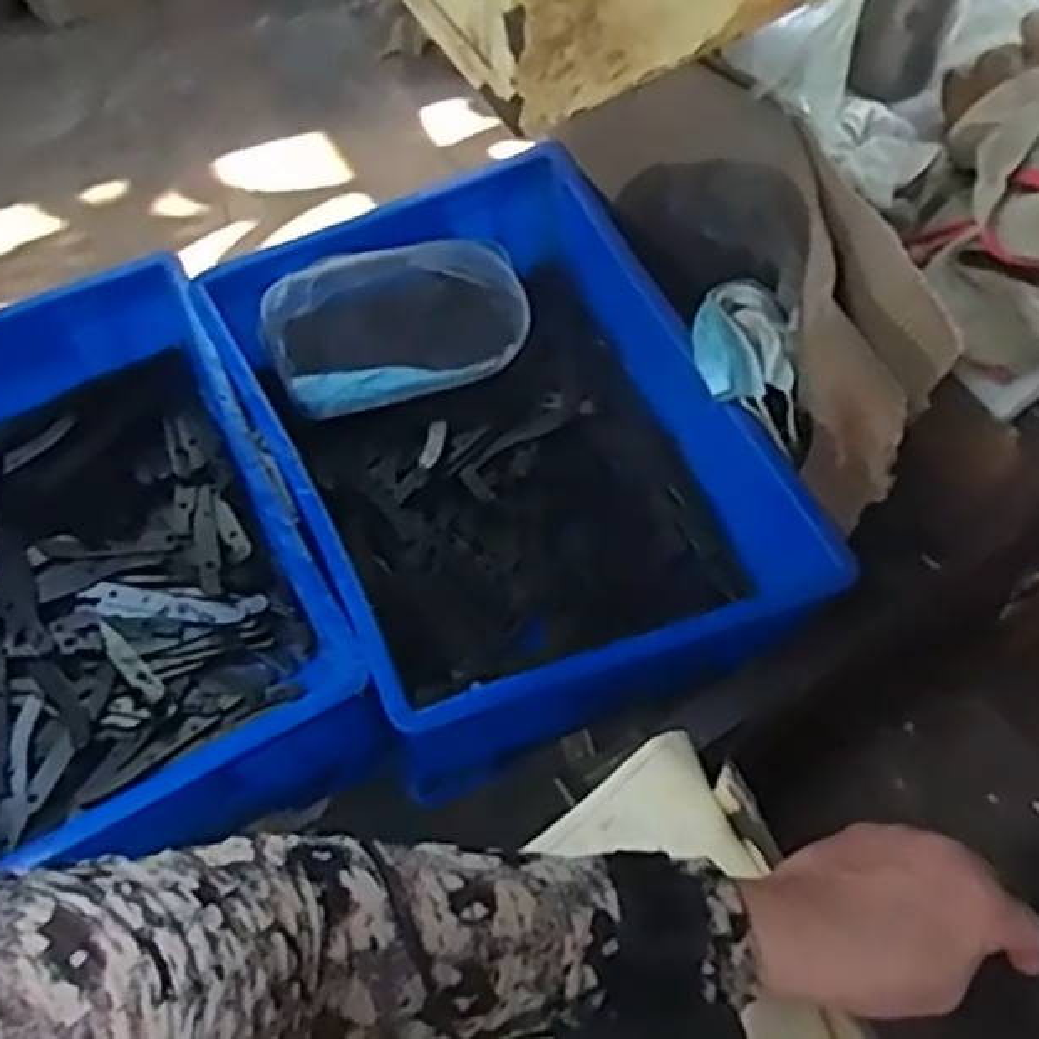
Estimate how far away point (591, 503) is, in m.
0.725
